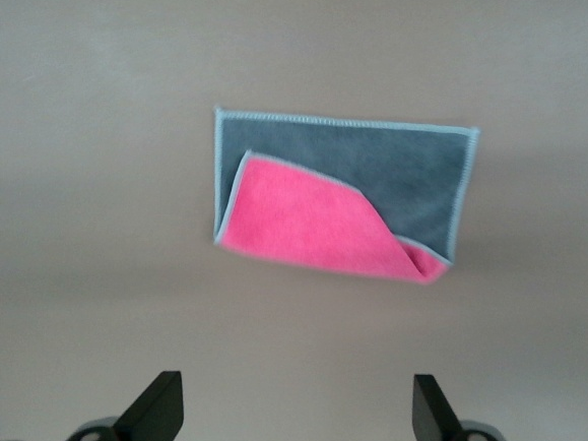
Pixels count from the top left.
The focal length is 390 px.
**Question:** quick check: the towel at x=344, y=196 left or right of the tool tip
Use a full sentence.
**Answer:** Aligning the TCP with the towel requires a shift to the right.

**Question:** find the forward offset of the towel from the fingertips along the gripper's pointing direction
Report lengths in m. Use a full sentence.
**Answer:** The forward offset of the towel from the gripper's fingertips along the gripper's pointing direction is 0.224 m.

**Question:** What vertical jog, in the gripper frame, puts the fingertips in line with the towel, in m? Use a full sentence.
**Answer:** The gripper's vertical error to the towel, expressed in its own frame, is 0.074 m up.

